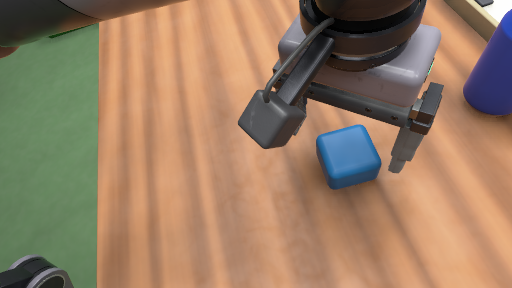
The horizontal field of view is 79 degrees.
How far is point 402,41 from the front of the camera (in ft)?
0.558

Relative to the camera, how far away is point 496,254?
0.928 feet

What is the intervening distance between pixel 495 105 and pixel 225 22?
0.392 m

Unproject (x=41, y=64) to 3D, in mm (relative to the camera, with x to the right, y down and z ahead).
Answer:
(-1354, -502, 1981)

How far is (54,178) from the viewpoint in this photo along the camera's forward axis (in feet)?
4.916

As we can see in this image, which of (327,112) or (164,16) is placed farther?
(164,16)

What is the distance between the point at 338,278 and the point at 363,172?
0.104 metres

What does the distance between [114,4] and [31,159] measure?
5.917ft

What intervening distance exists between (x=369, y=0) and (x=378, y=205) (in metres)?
0.233

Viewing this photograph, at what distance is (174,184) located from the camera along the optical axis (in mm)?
380

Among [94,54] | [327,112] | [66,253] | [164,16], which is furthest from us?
[94,54]

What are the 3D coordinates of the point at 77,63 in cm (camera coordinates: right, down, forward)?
(-109.3, -49.3, 192.1)

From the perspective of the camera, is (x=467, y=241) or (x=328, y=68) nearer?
(x=328, y=68)

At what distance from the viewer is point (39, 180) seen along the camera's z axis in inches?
59.39

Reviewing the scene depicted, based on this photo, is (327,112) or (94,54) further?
(94,54)

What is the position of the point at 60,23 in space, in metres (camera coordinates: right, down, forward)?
(-0.093, -0.058, 0.150)

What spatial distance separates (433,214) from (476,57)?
22.3 centimetres

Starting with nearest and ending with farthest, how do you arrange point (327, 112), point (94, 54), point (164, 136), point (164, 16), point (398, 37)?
point (398, 37)
point (327, 112)
point (164, 136)
point (164, 16)
point (94, 54)

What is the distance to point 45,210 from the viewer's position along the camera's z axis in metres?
1.414

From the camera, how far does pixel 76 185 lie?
1.454 m

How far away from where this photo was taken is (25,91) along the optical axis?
6.142ft

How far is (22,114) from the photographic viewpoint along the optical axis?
1.772 meters

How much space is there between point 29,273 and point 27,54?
1.856 metres
